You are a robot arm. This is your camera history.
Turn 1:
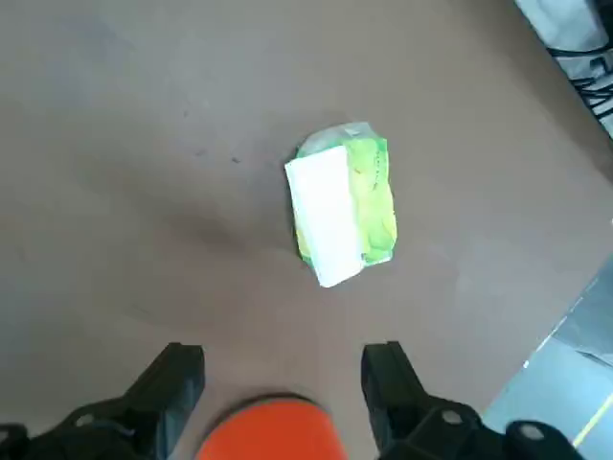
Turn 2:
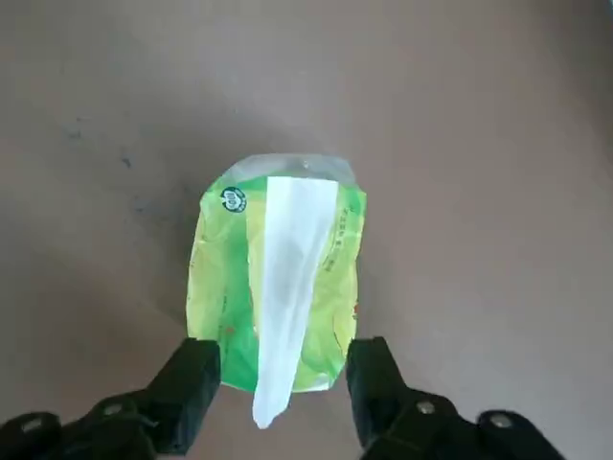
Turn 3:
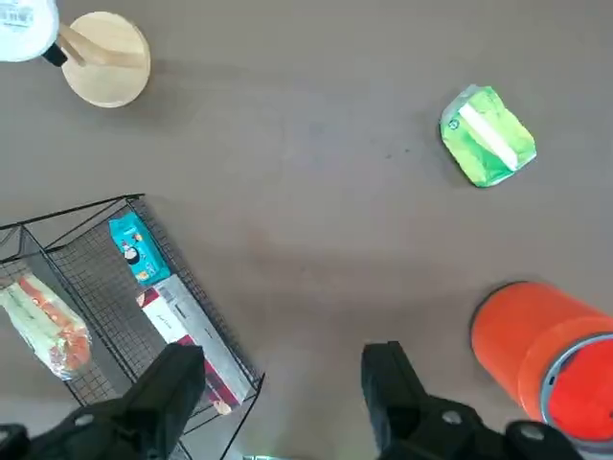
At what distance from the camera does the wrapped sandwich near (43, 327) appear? The camera is 46.4 cm from the wrapped sandwich near (43, 327).
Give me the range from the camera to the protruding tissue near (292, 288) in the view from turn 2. 19.5 cm or so.
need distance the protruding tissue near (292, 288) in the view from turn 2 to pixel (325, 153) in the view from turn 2 Just about 9.9 cm.
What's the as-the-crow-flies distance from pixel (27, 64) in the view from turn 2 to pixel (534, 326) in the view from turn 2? Straight line: 40.0 cm.
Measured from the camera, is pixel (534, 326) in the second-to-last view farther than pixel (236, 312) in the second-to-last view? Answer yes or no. Yes.
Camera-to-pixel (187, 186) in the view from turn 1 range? Looks like 36.5 cm.
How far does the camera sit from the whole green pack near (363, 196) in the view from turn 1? Approximately 36.9 cm.
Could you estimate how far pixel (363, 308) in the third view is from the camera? About 66.1 cm from the camera.
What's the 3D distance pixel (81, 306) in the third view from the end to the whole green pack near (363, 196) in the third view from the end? Roughly 30.2 cm in a straight line.
